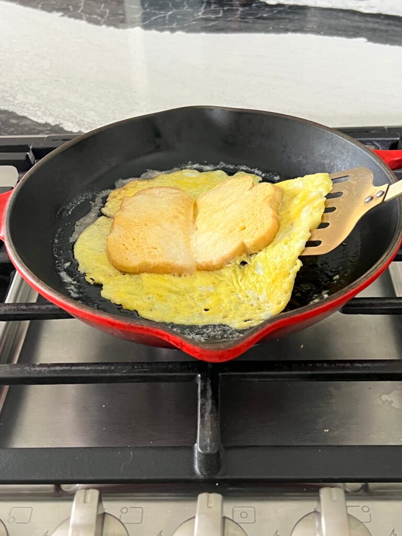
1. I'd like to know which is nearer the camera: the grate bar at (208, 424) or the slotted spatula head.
Closer: the grate bar
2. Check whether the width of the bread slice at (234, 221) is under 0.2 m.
yes
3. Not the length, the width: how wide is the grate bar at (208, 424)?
I'd estimate 0.014 m.
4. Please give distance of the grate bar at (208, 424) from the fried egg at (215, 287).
Straight line: 0.154 m.
